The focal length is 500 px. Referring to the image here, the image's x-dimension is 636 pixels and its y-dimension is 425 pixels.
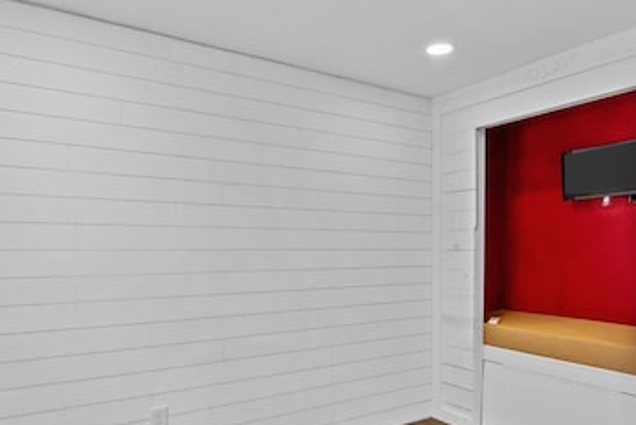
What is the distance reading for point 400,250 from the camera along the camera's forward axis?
3.78 metres

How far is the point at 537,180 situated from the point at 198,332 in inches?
109

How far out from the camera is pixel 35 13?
260 centimetres

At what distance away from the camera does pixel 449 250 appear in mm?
3814

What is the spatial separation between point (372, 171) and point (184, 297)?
1634 millimetres

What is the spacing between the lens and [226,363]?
2.95 m

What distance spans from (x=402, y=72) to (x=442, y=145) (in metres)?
0.75

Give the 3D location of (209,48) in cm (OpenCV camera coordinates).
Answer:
(-63, -95, 308)

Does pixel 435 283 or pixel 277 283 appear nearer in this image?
pixel 277 283

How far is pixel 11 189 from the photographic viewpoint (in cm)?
246

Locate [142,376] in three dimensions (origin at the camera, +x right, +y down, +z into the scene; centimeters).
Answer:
(-95, 90, 269)

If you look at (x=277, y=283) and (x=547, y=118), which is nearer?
(x=277, y=283)

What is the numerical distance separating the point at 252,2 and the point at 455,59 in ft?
4.49

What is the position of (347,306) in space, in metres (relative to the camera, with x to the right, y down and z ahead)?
(0.21, 0.67, 3.48)

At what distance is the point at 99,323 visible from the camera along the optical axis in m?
2.60

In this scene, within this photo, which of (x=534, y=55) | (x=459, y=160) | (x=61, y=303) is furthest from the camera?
(x=459, y=160)

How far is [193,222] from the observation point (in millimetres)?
2931

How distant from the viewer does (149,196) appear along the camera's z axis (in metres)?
2.81

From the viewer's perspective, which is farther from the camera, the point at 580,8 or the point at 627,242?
the point at 627,242

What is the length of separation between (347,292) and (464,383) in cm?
112

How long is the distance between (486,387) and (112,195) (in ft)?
9.13

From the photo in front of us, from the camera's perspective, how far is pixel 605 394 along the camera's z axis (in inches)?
110

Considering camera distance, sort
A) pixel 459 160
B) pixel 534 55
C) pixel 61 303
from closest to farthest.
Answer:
1. pixel 61 303
2. pixel 534 55
3. pixel 459 160
